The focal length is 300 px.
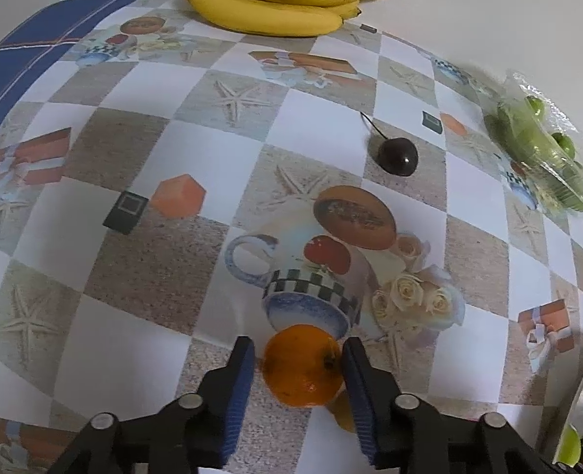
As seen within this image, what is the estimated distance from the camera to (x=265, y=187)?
0.174m

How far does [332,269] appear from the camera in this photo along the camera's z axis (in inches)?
6.36

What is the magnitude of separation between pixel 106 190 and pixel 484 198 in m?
0.275

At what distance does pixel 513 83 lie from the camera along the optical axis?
237mm

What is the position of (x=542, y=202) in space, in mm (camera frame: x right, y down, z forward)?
(264, -44, 236)

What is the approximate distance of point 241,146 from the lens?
0.183m

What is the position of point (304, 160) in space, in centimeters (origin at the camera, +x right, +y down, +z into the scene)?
(0.8, -4.9, 18.7)

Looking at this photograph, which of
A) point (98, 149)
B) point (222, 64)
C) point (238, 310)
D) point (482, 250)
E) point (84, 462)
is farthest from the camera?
point (222, 64)

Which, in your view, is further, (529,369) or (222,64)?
(222,64)

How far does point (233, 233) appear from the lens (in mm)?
159

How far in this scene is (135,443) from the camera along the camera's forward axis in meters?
0.058

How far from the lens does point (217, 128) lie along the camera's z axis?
186 millimetres

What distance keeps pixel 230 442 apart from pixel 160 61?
0.885 ft

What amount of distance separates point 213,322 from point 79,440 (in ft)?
0.303

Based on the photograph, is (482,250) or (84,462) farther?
(482,250)

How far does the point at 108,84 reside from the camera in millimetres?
190

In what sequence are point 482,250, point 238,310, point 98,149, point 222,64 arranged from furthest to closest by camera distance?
point 222,64 → point 482,250 → point 98,149 → point 238,310

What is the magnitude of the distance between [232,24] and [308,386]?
0.991ft

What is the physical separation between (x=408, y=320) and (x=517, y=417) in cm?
12.9

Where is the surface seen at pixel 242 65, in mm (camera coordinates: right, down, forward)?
(-40, -143, 218)

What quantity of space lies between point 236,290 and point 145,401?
7.4cm

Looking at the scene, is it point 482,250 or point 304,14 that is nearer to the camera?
point 482,250

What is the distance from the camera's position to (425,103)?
0.246 meters
